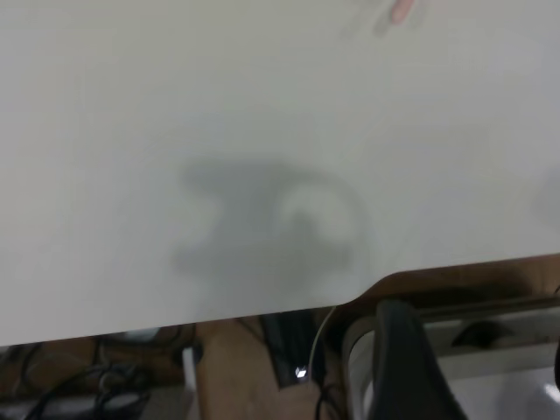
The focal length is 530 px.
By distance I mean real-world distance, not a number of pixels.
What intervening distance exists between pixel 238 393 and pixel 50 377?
1.320 ft

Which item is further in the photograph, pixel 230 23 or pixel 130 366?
pixel 130 366

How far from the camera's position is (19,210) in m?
0.50

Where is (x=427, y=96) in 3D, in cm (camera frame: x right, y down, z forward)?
(12.9, -11.0, 49.3)

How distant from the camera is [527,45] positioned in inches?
19.23

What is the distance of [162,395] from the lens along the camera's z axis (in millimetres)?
1164

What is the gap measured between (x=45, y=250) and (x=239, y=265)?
180 mm

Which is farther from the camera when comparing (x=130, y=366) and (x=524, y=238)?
(x=130, y=366)

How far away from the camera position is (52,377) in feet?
3.79

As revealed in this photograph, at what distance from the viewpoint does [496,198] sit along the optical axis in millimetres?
503

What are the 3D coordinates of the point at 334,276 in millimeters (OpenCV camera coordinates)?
(46, 58, 509)

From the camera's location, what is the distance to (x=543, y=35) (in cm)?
48.7

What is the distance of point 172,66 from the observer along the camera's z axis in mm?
488

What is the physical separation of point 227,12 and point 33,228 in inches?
10.46

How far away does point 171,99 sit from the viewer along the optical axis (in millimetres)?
491

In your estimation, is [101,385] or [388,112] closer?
[388,112]

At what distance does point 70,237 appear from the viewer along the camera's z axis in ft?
1.65

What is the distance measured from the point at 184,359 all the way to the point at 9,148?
76.1 centimetres

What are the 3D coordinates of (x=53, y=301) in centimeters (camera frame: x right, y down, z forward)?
(-21.7, 8.0, 50.6)

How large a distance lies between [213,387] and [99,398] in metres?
0.24

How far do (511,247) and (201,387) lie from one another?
861mm
